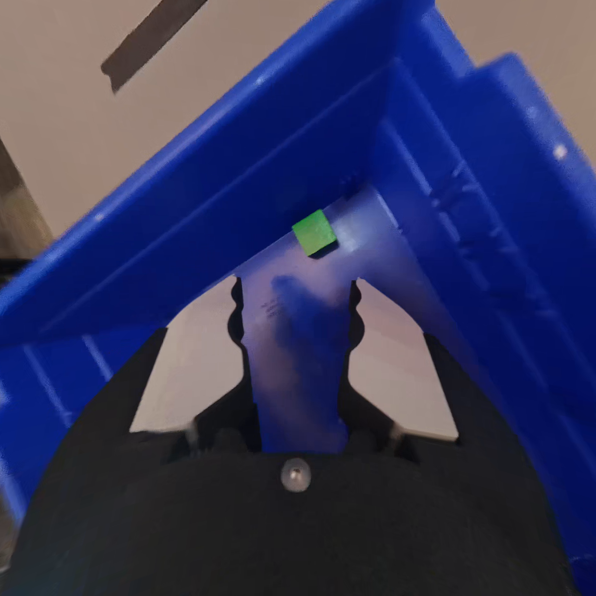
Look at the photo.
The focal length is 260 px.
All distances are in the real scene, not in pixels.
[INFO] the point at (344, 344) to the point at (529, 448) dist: 4.9 inches
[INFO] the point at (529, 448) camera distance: 5.9 inches
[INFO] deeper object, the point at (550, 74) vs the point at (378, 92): The point at (550, 74)
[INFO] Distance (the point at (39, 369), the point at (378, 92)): 7.6 inches
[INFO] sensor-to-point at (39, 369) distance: 4.9 inches
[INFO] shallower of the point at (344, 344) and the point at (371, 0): The point at (371, 0)
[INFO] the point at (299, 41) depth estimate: 2.5 inches
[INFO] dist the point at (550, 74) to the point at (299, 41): 6.3 inches
